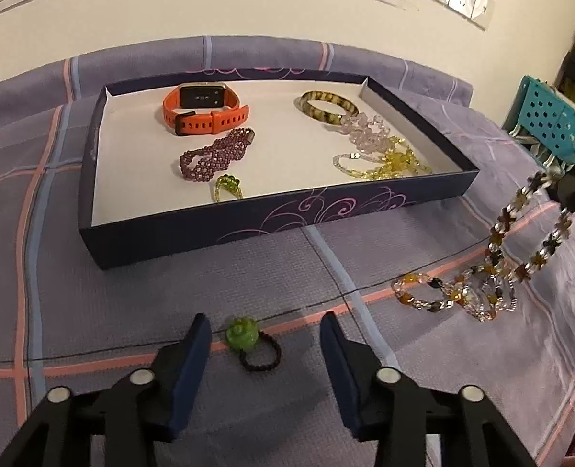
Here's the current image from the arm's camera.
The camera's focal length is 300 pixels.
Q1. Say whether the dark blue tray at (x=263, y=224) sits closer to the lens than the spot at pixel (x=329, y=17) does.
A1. yes

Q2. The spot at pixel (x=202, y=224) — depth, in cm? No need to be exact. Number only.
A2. 13

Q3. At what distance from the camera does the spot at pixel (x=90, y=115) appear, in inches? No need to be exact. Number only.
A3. 8

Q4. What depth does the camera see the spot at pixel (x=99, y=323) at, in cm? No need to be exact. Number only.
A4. 11

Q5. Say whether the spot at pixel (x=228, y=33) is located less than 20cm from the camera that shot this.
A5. no

